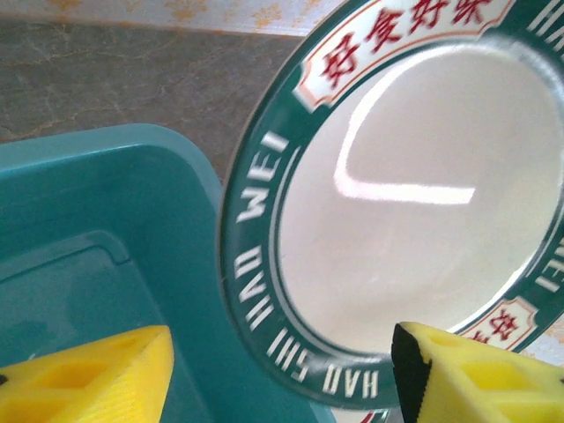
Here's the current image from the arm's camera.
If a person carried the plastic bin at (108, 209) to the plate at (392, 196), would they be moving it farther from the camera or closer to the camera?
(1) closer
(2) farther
(1)
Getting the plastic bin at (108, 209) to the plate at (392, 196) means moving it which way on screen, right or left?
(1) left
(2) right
(2)
